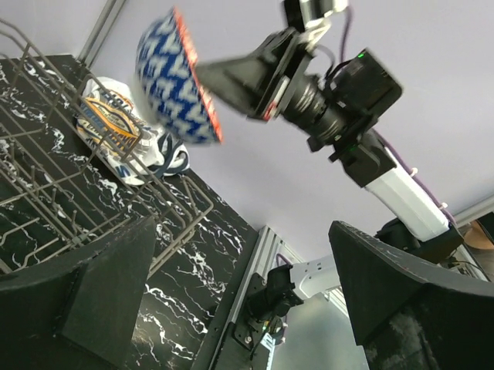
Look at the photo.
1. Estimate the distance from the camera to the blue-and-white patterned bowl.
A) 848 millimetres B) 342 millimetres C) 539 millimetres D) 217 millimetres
D) 217 millimetres
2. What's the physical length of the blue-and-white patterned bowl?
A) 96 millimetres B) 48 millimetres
A) 96 millimetres
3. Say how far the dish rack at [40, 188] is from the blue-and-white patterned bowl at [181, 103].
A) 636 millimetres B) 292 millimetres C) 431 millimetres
C) 431 millimetres
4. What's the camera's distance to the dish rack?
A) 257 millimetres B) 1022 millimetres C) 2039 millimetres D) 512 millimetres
D) 512 millimetres
